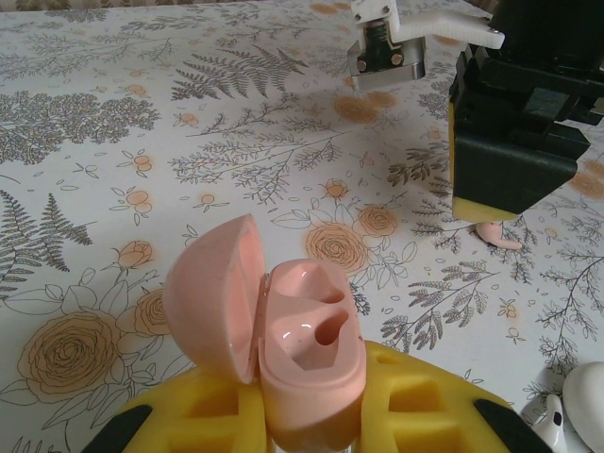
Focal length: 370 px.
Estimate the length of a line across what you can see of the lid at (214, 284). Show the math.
Real size ≈ 3.1 cm
Edges: (205, 371), (221, 225)
Size in the image = √((221 − 205)² + (371 − 225)²) = 147 px
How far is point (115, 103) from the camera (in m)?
0.292
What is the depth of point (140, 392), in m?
0.158
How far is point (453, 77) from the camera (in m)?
0.439
